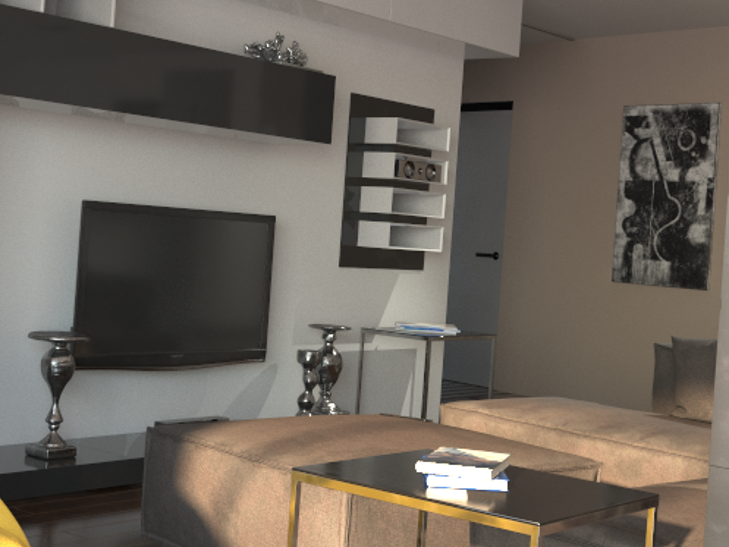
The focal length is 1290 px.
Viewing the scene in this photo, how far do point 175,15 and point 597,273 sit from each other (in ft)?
12.8

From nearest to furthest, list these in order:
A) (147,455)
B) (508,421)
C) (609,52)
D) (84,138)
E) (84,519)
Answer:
1. (147,455)
2. (84,519)
3. (508,421)
4. (84,138)
5. (609,52)

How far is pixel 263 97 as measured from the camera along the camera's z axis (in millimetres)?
5654

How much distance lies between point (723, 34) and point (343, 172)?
9.20 ft

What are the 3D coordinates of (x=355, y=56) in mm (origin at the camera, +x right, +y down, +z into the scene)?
(-43, -1125, 6668)

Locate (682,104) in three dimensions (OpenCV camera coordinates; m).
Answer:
(2.02, -1.07, 8.07)

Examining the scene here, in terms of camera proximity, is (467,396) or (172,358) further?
(467,396)

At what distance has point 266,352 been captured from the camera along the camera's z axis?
612 cm

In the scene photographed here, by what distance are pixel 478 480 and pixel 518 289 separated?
666cm

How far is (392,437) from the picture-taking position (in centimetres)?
394

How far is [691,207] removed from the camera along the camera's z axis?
314 inches

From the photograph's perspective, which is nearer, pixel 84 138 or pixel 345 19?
pixel 84 138

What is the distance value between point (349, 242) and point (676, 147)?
2554 millimetres

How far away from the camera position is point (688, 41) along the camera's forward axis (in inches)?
318

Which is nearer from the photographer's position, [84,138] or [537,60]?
[84,138]

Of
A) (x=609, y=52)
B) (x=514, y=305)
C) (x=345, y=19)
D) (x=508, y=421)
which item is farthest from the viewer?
(x=514, y=305)

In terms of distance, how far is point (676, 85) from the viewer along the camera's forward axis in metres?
8.14

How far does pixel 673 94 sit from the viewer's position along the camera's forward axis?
815cm

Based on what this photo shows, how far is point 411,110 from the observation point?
23.1 ft

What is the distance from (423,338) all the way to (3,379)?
7.06ft

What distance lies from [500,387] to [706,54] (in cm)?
279

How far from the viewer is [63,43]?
4.85 meters

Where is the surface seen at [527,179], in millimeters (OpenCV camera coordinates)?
(1159, -667, 9105)
